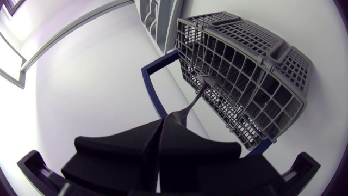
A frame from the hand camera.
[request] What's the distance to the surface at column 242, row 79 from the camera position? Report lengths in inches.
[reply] about 5.3in
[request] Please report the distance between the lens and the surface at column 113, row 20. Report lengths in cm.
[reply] about 91.5cm
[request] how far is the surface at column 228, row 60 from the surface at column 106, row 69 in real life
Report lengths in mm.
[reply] about 817mm
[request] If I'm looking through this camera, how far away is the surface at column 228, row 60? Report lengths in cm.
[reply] about 14.0cm
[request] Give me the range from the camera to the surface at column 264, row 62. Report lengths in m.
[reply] about 0.088m
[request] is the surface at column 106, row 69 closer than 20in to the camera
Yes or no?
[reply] no
